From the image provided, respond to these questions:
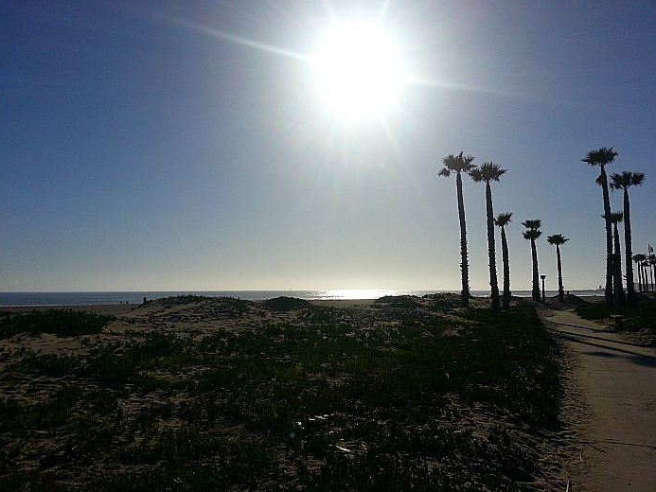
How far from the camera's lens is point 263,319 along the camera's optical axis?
86.3 ft

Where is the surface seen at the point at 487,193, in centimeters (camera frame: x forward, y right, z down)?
(3862, 1593, -519)

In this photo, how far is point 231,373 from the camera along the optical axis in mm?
12636

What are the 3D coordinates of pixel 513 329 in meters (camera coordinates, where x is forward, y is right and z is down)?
(22.96, 10.99, 4.98)

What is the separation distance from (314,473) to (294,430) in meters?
1.94

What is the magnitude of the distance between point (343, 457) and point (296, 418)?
2.29 metres

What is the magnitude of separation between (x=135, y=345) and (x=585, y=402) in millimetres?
15533

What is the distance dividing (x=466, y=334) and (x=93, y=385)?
17823mm

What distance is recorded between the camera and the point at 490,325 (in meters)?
25.9

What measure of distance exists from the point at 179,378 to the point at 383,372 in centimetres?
647

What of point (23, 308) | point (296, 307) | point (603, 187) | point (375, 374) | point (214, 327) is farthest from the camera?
point (23, 308)

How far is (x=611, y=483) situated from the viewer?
5.71 meters

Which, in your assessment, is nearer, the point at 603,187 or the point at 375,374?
the point at 375,374

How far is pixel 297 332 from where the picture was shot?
21175 mm

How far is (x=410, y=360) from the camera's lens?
14.7 meters

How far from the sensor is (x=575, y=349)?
60.0 ft

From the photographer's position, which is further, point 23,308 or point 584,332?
point 23,308

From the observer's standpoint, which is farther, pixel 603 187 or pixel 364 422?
pixel 603 187

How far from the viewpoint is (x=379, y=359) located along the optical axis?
49.4ft

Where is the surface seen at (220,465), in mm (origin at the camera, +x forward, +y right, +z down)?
(6435, -1794, 3651)

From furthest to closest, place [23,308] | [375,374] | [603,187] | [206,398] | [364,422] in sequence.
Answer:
[23,308], [603,187], [375,374], [206,398], [364,422]

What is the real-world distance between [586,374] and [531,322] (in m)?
16.0

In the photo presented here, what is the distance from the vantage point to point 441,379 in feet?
37.2
